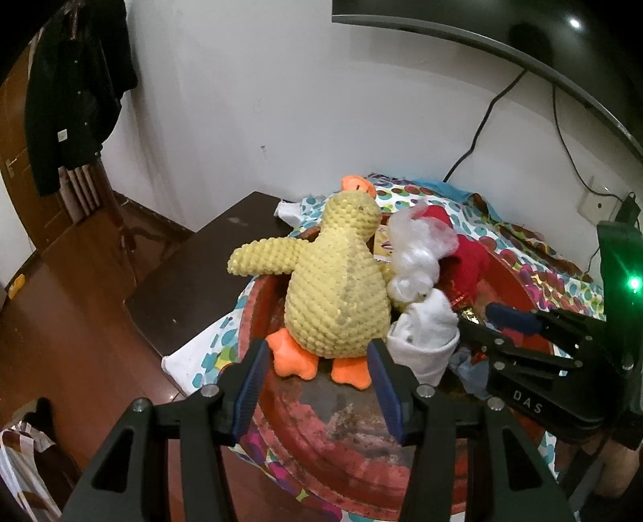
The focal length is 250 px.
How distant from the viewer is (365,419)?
176mm

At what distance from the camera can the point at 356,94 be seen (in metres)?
0.38

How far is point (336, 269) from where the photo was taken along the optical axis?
0.598 ft

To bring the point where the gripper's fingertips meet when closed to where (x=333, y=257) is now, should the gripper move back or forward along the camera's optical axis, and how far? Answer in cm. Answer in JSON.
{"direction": "forward", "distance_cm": 6.1}

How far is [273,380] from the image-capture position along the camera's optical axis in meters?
0.20

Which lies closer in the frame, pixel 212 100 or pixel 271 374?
pixel 271 374

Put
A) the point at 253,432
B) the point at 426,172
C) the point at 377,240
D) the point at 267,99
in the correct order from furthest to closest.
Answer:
the point at 267,99
the point at 426,172
the point at 377,240
the point at 253,432

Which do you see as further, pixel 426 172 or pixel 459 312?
pixel 426 172

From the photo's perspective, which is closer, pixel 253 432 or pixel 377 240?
pixel 253 432

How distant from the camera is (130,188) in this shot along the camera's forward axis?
4.248ft

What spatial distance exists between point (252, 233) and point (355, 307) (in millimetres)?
440

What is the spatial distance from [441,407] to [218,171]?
33.83 inches

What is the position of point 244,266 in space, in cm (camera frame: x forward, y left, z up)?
(20.6, 6.3, 0.9)

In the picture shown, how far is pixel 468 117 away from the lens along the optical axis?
299mm

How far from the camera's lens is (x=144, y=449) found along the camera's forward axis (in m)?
0.04

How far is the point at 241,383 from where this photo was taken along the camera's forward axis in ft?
0.27

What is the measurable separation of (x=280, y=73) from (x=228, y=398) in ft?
1.97

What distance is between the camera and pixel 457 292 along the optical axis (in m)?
0.21

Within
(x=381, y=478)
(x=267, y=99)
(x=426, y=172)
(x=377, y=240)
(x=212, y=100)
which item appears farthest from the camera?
(x=212, y=100)

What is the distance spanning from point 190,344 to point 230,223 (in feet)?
1.09

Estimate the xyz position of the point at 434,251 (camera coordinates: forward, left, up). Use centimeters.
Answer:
(16.6, -8.6, 1.9)

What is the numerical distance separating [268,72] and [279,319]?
1.799 feet

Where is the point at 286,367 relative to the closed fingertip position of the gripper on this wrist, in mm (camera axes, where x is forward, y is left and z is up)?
(60, 25, -38)

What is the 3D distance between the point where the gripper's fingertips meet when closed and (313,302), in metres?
0.05

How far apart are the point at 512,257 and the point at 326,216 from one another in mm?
313

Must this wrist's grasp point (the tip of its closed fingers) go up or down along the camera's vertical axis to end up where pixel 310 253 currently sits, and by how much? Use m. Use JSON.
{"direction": "up", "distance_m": 0.054}

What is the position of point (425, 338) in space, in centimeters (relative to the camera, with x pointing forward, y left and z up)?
(16.4, -7.9, -4.5)
